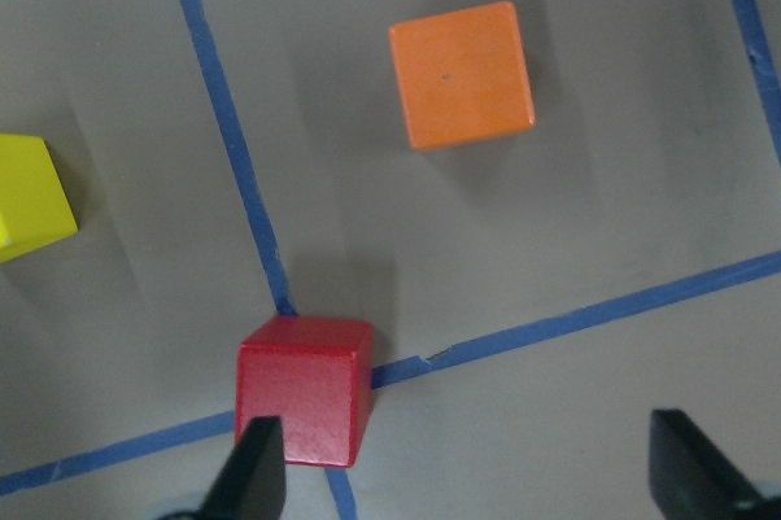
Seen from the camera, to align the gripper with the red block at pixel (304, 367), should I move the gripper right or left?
left
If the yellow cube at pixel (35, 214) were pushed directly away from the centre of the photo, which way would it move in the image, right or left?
left
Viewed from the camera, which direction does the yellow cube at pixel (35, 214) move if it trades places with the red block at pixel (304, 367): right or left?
right
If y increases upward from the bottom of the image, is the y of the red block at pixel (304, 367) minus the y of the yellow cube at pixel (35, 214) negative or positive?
negative
